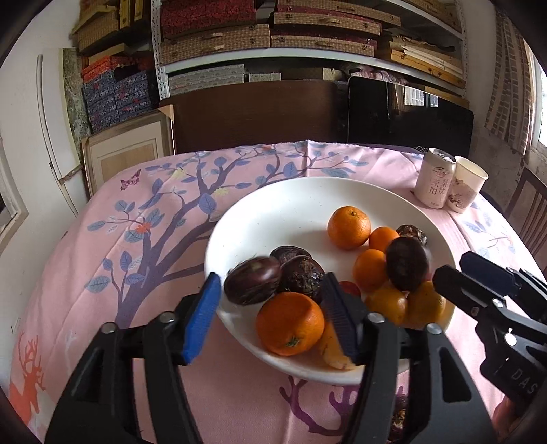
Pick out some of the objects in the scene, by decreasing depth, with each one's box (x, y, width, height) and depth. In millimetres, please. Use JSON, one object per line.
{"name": "blue patterned box", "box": [118, 97, 34, 22], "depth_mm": 870}
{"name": "wooden picture frame", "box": [82, 110, 92, 87], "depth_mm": 857}
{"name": "white plate", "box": [205, 177, 250, 208], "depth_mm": 263}
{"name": "beverage can", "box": [414, 148, 42, 61], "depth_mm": 239}
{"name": "orange fruit", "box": [327, 206, 44, 44], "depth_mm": 195}
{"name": "orange fruit", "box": [368, 226, 32, 27], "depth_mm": 186}
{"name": "orange fruit", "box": [353, 249, 35, 43], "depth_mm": 160}
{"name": "orange fruit", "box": [365, 284, 42, 41], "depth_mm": 128}
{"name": "orange fruit", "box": [405, 281, 41, 49], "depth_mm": 119}
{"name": "yellow fruit", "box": [318, 322, 39, 48], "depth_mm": 113}
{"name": "orange fruit", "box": [256, 292, 69, 64], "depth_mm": 113}

